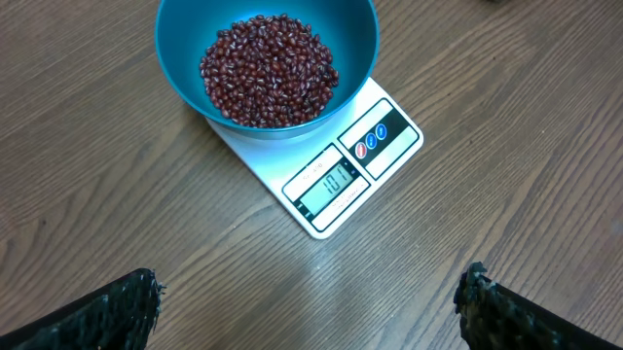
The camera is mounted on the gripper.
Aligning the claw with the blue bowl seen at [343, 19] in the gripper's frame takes 3 cm right and 7 cm up.
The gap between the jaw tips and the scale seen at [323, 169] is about 21 cm.
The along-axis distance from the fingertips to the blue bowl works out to 24 cm.
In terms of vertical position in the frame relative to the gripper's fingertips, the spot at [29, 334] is further down.
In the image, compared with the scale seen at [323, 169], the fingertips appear lower.
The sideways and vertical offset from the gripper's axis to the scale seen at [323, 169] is 1 cm right and 5 cm down.
